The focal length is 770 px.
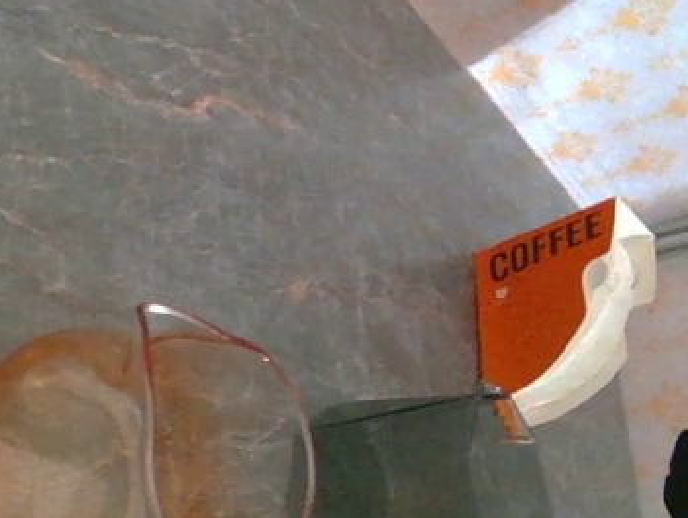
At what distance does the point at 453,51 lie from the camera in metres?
0.745

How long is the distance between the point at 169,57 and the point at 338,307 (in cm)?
17.4

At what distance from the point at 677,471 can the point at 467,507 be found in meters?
0.251

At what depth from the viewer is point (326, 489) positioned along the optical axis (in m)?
0.380

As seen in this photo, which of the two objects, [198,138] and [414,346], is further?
[414,346]

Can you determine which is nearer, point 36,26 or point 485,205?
point 36,26

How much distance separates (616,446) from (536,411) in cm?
27.8

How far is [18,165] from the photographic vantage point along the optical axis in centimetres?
29.5

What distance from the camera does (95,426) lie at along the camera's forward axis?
0.298 metres

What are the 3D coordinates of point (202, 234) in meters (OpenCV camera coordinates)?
(-0.070, -0.012, 0.376)

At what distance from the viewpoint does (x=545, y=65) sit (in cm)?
75.9

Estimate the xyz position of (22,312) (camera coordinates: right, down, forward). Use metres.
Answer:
(-0.120, 0.020, 0.282)

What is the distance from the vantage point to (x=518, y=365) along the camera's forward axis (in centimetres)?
57.5

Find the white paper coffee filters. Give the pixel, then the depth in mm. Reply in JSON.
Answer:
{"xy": [612, 322], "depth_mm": 565}

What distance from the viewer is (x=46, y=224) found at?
300 millimetres

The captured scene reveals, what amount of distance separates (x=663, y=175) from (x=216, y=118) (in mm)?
654

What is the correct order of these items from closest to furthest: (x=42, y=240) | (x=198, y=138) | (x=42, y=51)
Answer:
(x=42, y=240) < (x=42, y=51) < (x=198, y=138)

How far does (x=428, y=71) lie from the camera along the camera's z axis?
26.41 inches
